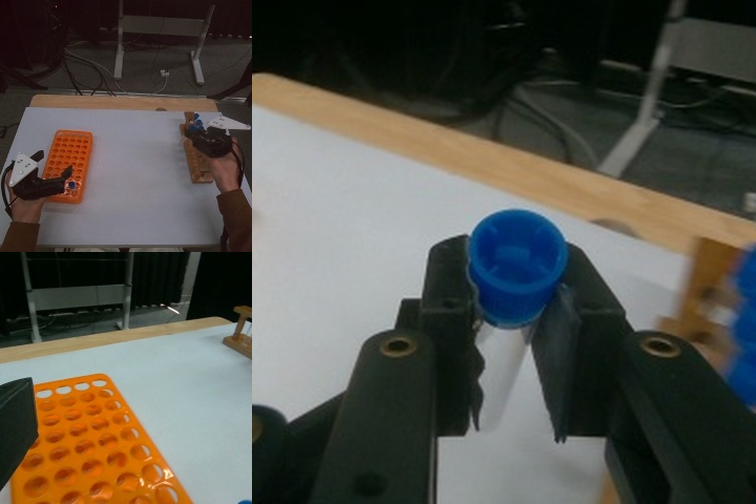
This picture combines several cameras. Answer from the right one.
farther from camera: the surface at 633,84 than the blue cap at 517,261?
Yes.
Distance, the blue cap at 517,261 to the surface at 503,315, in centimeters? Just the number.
1.1
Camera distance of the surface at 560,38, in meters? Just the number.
1.890
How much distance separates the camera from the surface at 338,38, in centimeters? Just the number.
146.8
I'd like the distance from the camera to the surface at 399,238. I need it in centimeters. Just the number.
36.3
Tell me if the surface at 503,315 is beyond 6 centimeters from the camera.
Yes.
